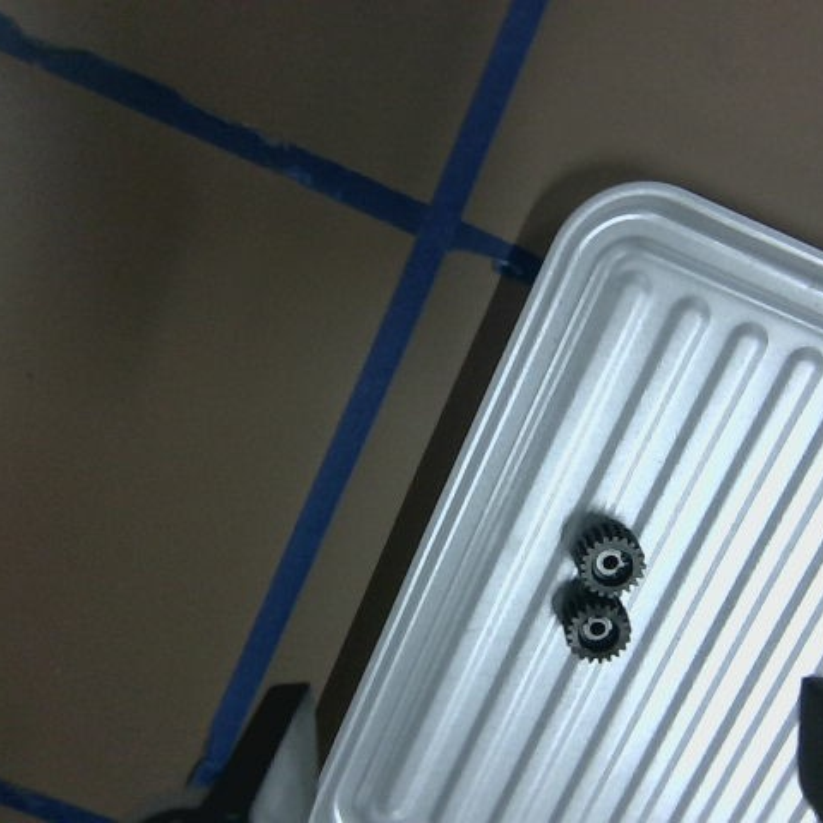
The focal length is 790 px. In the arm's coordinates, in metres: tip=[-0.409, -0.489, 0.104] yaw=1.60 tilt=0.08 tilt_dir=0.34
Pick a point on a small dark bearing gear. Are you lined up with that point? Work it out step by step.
Small dark bearing gear: pixel (597, 621)
Where the gripper would land: (522, 539)
Error right in the picture ~ 0.024 m
Error up in the picture ~ -0.028 m
Picture right, in the arm's axes = (cos(yaw), sin(yaw)) = (cos(1.60), sin(1.60)) = (-0.029, 1.000)
Picture up, in the arm's axes = (-sin(yaw), cos(yaw)) = (-1.000, -0.029)
Move = error right * picture right + error up * picture up = 0.024 * (-0.029, 1.000) + (-0.028) * (-1.000, -0.029) = (0.027, 0.025) m
Goal = tip + move = (-0.409, -0.489) + (0.027, 0.025) = (-0.382, -0.464) m
Length of the move = sqrt(0.027**2 + 0.025**2) = 0.037 m
Lined up (within 0.02 m)? 0.037 >= 0.02, so no
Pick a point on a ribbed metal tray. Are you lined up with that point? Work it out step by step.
Ribbed metal tray: pixel (810, 438)
Where the gripper would land: (522, 539)
Error right in the picture ~ 0.093 m
Error up in the picture ~ 0.033 m
Picture right, in the arm's axes = (cos(yaw), sin(yaw)) = (cos(1.60), sin(1.60)) = (-0.029, 1.000)
Picture up, in the arm's axes = (-sin(yaw), cos(yaw)) = (-1.000, -0.029)
Move = error right * picture right + error up * picture up = 0.093 * (-0.029, 1.000) + 0.033 * (-1.000, -0.029) = (-0.036, 0.092) m
Goal = tip + move = (-0.409, -0.489) + (-0.036, 0.092) = (-0.445, -0.397) m
Length of the move = sqrt((-0.036)**2 + 0.092**2) = 0.099 m
Lined up (within 0.02 m)? 0.099 >= 0.02, so no
